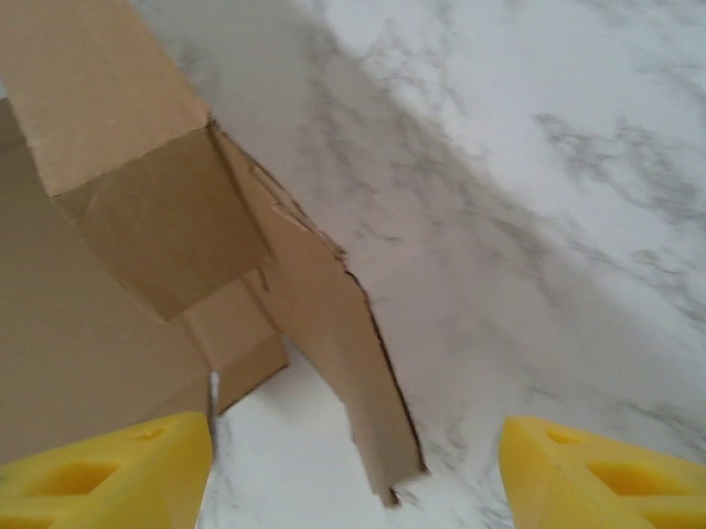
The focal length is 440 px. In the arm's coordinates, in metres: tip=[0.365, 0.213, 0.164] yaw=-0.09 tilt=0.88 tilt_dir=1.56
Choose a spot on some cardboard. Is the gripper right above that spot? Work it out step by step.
Cardboard: at (114, 123)
Going straight down, the gripper lands at: (384, 457)
Error right in the image ≈ -0.069 m
Error up in the image ≈ 0.082 m
Image right, in the arm's axes = (cos(yaw), sin(yaw)) = (cos(-0.09), sin(-0.09)) = (0.996, -0.090)
Image up, in the arm's axes = (-sin(yaw), cos(yaw)) = (0.090, 0.996)
Move = error right * image right + error up * image up = -0.069 * (0.996, -0.090) + 0.082 * (0.090, 0.996) = (-0.061, 0.088) m
Target = tip + move = (0.365, 0.213) + (-0.061, 0.088) = (0.304, 0.301) m
Distance to move = sqrt((-0.061)^2 + 0.088^2) = 0.107 m
Lined up (within 0.02 m)? 0.107 >= 0.02, so no
